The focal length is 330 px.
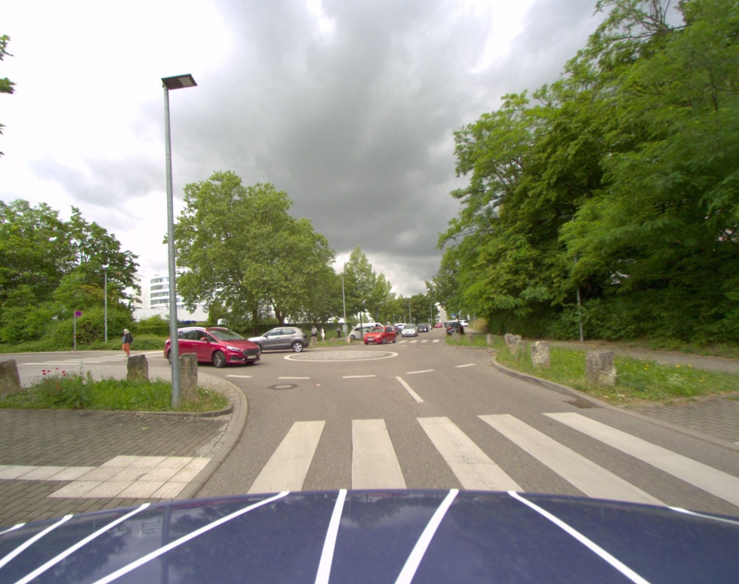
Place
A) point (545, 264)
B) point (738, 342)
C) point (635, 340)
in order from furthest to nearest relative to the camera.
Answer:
point (545, 264)
point (635, 340)
point (738, 342)

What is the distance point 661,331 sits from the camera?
11.9 metres

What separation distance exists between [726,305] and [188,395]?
14815 mm

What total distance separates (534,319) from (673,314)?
8870 millimetres

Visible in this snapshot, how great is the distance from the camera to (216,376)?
36.2 ft

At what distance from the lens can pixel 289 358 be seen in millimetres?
16573

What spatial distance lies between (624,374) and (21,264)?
56660 millimetres

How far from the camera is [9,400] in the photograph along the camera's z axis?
19.4ft

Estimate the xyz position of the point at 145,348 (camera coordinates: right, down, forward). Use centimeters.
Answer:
(-1720, 433, 2352)

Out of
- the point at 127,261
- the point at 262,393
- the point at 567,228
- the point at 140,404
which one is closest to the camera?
the point at 140,404

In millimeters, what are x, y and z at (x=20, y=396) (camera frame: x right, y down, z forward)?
(-7601, 2243, 6360)

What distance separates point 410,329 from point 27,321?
37.7m

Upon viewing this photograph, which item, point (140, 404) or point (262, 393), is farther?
point (262, 393)

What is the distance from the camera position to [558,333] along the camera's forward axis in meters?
17.2

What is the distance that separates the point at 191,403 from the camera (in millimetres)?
5760

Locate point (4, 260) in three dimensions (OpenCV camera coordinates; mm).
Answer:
(-40097, -3479, 33418)

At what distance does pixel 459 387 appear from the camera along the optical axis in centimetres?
780

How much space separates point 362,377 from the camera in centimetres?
983

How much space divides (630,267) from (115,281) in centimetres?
4063

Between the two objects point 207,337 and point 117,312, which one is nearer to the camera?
point 207,337

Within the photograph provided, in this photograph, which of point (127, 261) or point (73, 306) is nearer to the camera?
point (73, 306)

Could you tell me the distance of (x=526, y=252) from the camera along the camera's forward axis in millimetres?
18496

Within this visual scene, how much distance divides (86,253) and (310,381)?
122ft
